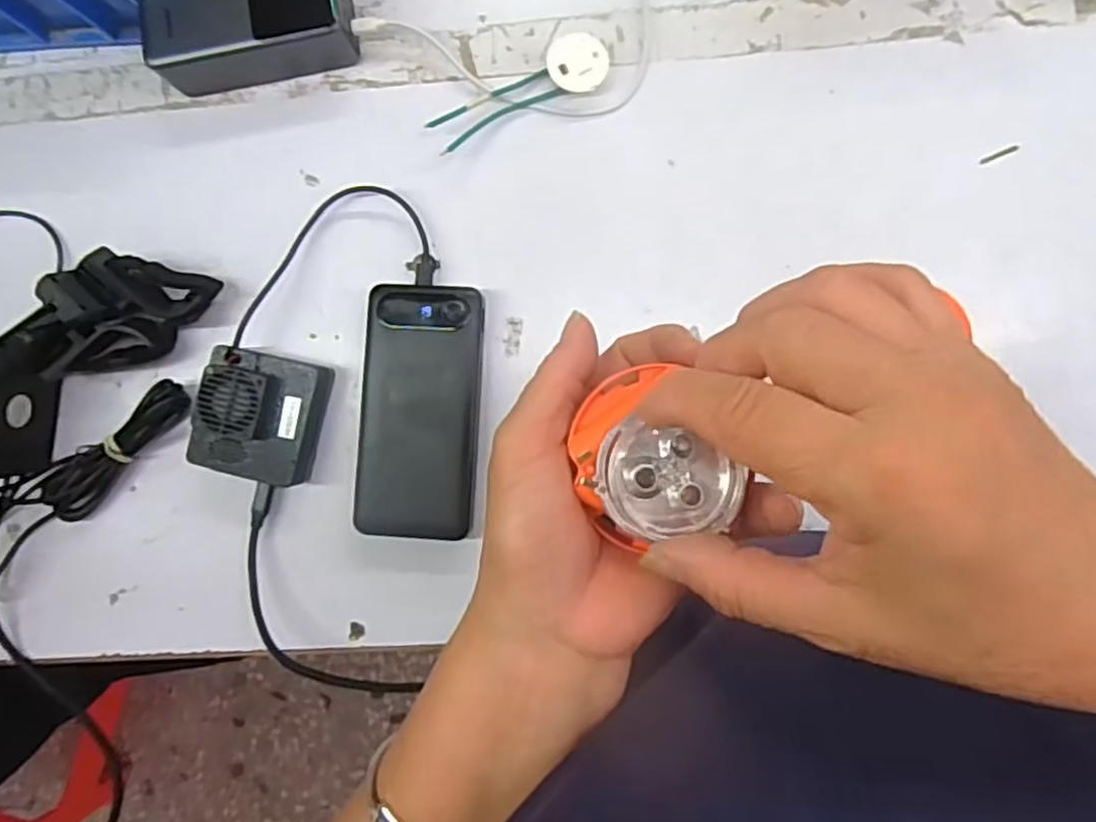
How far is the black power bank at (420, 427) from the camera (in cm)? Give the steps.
Edge pixels: (428, 285), (410, 539)
Real size ≈ 16.3 cm
Apparent size = sqrt((428 - 410)^2 + (539 - 285)^2) = 255 px
Focal length ≈ 720 px
Distance from the camera = focal length * real size / apparent size = 720 * 16.3 / 255 = 46.0 cm
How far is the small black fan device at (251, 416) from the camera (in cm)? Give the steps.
Edge pixels: (193, 399), (320, 430)
Real size ≈ 8.4 cm
Apparent size = sqrt((320 - 193)^2 + (430 - 399)^2) = 131 px
Distance from the camera = focal length * real size / apparent size = 720 * 8.4 / 131 = 46.2 cm
